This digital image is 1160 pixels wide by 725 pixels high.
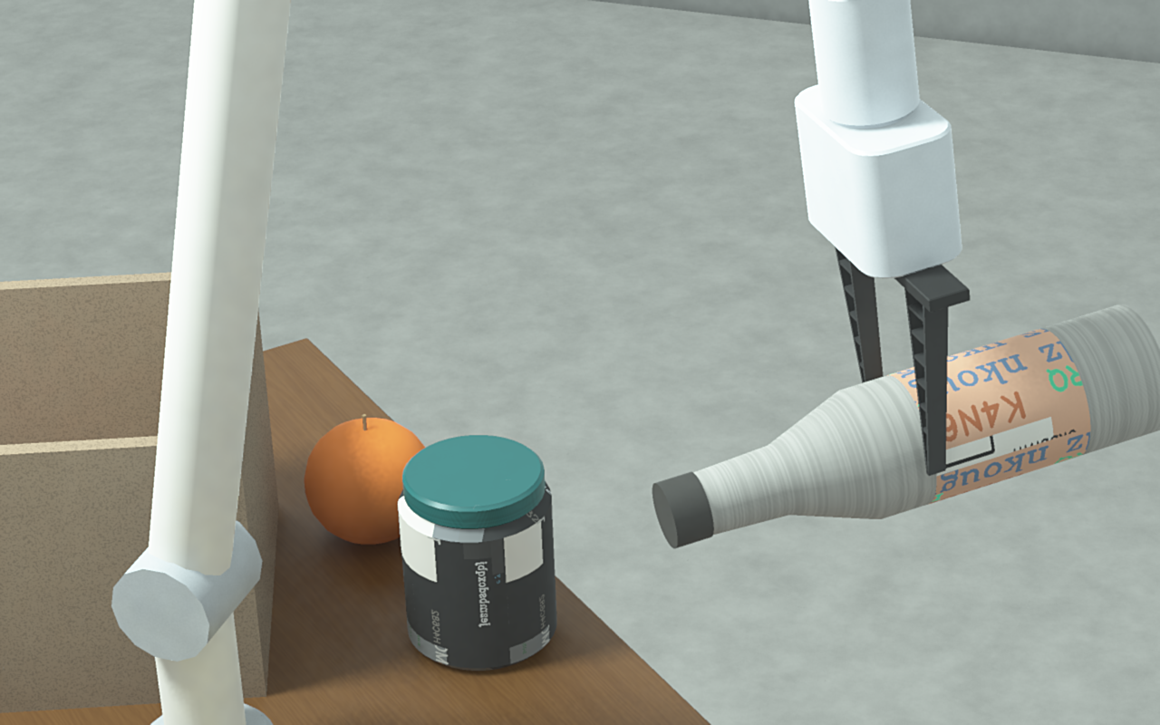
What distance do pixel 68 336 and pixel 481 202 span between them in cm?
247.2

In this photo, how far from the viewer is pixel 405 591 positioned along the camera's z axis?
1.563m

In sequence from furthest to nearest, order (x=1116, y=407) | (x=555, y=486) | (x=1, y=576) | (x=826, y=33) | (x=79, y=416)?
(x=555, y=486)
(x=79, y=416)
(x=1, y=576)
(x=1116, y=407)
(x=826, y=33)

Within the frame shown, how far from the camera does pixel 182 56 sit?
181.44 inches

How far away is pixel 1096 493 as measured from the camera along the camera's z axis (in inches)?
131.60

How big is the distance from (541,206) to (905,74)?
117.07 inches

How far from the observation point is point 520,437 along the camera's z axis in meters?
3.500

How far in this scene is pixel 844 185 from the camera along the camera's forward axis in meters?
1.122

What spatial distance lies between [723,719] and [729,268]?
1051mm

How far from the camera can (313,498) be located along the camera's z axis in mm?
1649

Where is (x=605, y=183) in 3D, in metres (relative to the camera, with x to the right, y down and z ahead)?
(0.039, -0.272, 4.135)

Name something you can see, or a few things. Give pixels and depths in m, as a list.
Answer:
- bottle (987,431): 1.187 m

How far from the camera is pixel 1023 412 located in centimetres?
119.1

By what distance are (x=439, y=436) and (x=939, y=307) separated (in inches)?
95.48

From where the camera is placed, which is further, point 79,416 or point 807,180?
point 79,416

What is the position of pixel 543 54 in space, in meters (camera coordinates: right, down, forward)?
(-0.062, -0.517, 4.568)

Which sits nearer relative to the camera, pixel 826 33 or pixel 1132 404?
pixel 826 33

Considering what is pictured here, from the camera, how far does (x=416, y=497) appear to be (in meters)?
1.514
